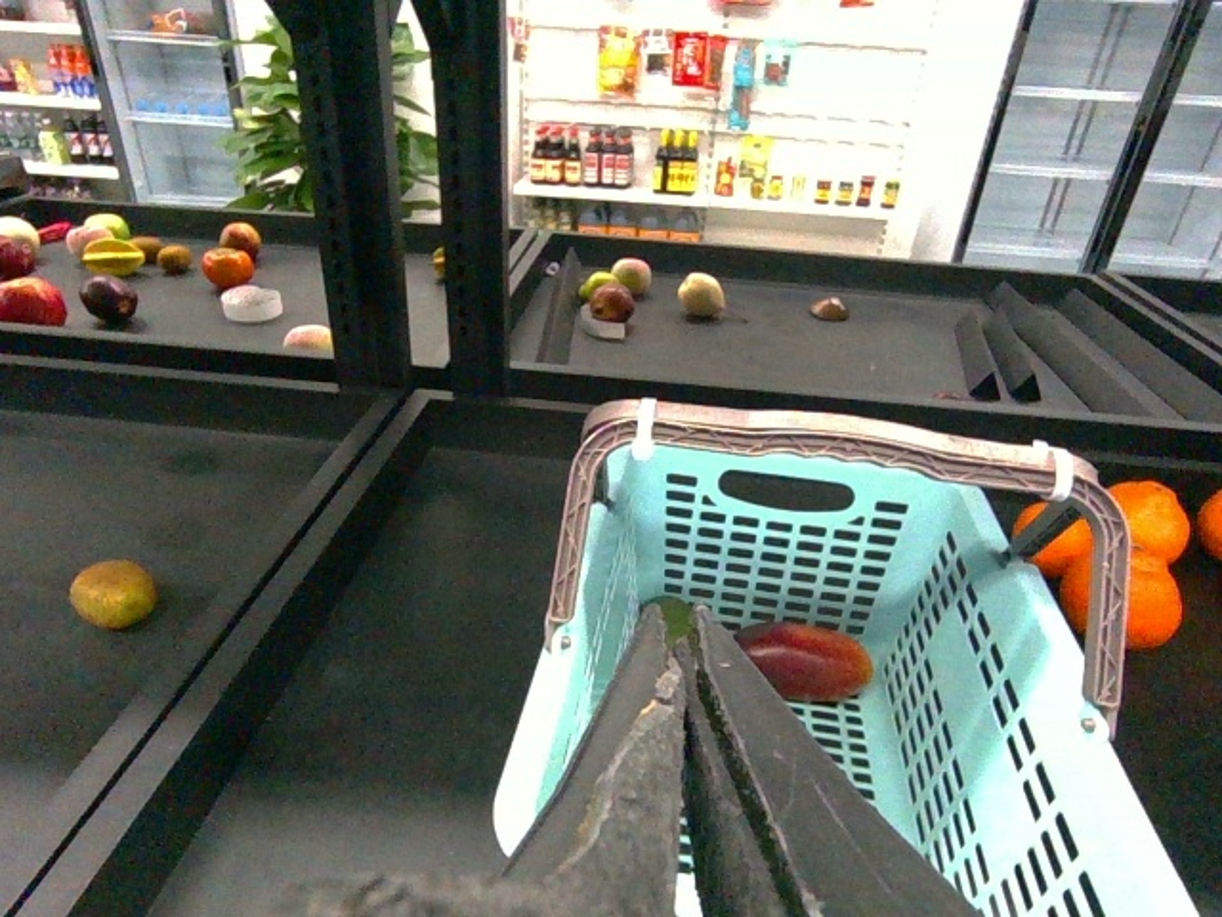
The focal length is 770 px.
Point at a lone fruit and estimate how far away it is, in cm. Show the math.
Position in the image: (113, 595)
Edge pixels: (97, 561), (129, 625)
Apparent size = sqrt((129 - 97)^2 + (625 - 561)^2) = 72 px
Physical size ≈ 6.7 cm
Distance = focal length * physical size / apparent size = 770 * 6.7 / 72 = 71.7 cm
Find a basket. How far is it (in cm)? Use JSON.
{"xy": [1032, 767], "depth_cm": 41.3}
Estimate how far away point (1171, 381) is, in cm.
124.1
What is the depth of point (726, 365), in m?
1.295
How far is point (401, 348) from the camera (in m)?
0.982
